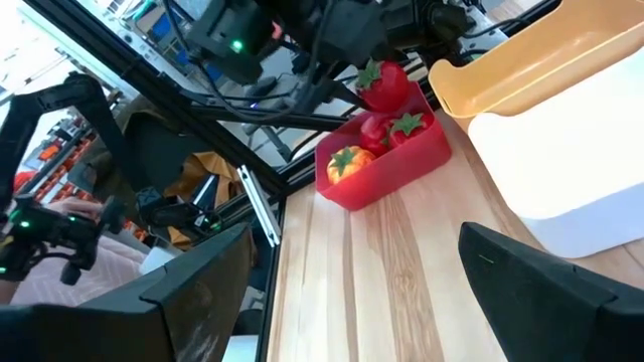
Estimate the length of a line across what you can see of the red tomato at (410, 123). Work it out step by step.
Real span ≈ 5.5 cm
Endpoints: (388, 137), (426, 114)
Span in the image = √((426 − 388)² + (137 − 114)²) = 44 px
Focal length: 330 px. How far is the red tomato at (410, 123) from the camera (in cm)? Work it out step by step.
Depth = focal length × real span ÷ span in the image = 330 × 5.5 ÷ 44 = 41.2 cm
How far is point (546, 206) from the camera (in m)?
0.231
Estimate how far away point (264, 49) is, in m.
0.331
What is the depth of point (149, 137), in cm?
117.0
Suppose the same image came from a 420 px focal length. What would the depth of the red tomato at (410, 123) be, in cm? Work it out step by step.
Depth = focal length × real span ÷ span in the image = 420 × 5.5 ÷ 44 = 52.5 cm
